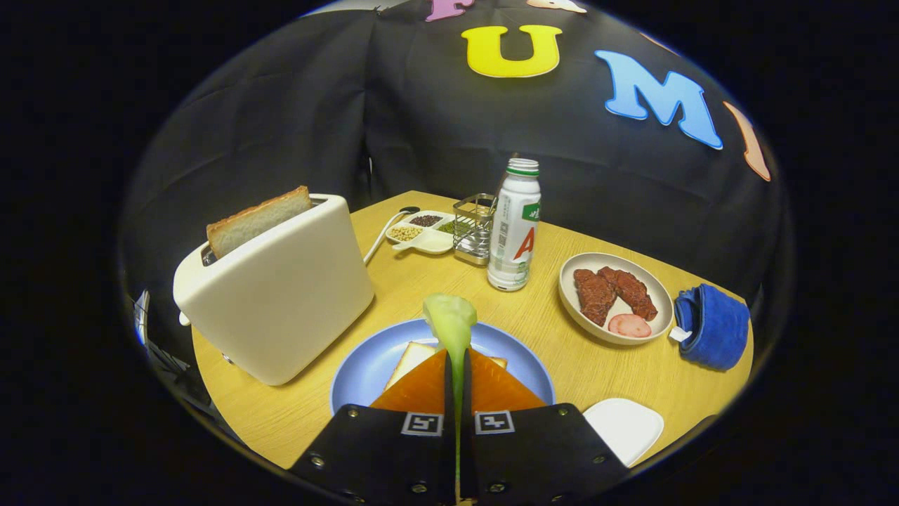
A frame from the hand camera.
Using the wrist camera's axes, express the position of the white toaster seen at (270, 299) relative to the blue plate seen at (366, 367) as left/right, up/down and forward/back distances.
Left 7.0cm, up 9.6cm, back 5.8cm.

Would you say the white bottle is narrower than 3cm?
No.

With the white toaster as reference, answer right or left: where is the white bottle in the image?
Right.

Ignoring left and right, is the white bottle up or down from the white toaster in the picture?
Up.

